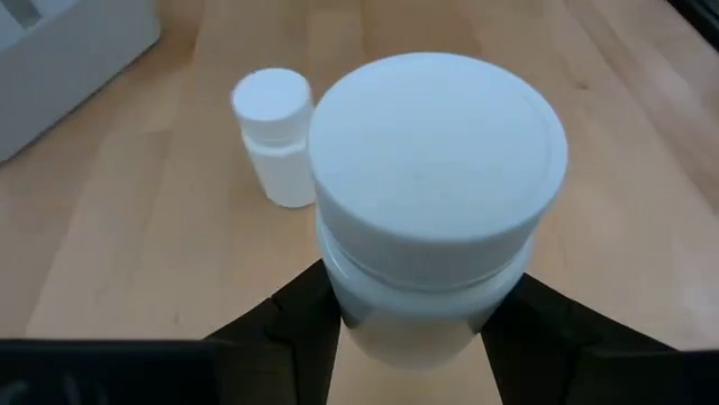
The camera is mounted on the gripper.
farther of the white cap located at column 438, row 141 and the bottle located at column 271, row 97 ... The bottle.
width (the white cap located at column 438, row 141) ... 4 centimeters.
